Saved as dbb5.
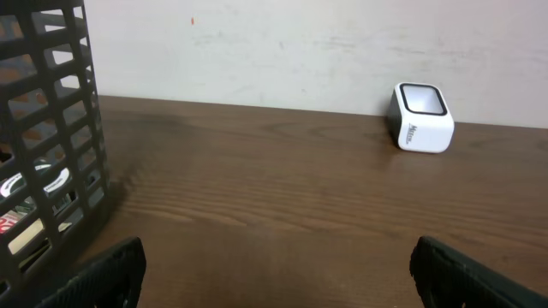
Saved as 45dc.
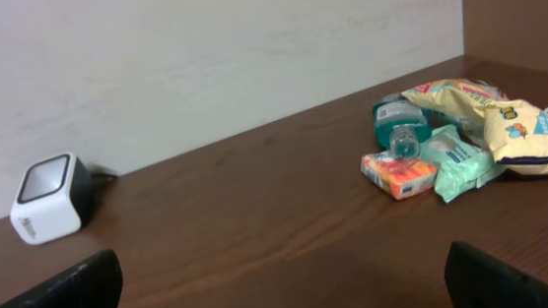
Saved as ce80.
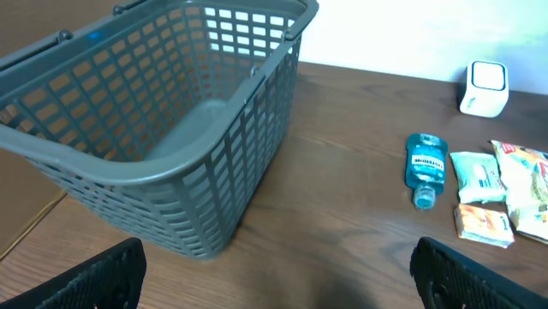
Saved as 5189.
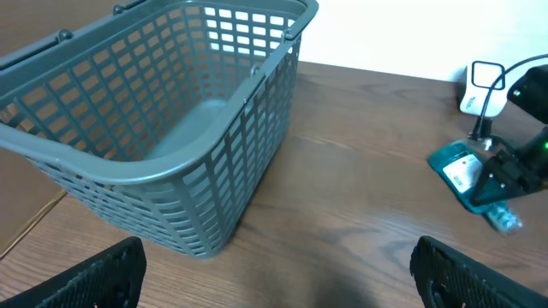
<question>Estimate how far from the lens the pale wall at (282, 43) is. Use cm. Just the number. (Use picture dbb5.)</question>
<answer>54.1</answer>
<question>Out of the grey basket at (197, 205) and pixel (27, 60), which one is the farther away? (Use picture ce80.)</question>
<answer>pixel (27, 60)</answer>
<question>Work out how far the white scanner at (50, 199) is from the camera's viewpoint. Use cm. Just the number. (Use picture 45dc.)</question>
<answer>44.4</answer>
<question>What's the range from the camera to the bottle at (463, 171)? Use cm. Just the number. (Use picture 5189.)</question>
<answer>50.2</answer>
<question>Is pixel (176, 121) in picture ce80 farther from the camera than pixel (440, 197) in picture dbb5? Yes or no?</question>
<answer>Yes.</answer>
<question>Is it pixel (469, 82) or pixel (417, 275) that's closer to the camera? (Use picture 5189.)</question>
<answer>pixel (417, 275)</answer>
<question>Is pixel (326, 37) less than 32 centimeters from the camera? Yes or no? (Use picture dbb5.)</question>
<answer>No.</answer>
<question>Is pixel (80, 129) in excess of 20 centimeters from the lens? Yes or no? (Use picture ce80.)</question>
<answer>Yes.</answer>
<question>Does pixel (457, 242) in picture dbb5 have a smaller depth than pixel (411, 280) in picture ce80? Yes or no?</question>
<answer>Yes.</answer>
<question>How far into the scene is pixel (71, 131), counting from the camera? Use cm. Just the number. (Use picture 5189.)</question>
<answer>39.0</answer>
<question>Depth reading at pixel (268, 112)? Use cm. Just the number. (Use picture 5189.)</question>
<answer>38.2</answer>
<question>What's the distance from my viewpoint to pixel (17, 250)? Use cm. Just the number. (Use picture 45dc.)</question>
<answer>46.5</answer>
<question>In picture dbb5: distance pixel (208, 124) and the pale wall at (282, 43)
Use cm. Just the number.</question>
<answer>21.4</answer>
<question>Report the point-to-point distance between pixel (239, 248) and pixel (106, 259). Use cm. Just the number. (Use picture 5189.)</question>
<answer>39.0</answer>
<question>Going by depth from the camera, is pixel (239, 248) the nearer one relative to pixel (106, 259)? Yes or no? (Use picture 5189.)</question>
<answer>No.</answer>
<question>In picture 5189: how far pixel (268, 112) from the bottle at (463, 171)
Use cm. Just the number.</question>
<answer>38.2</answer>
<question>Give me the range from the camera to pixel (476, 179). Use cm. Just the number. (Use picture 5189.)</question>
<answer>48.6</answer>
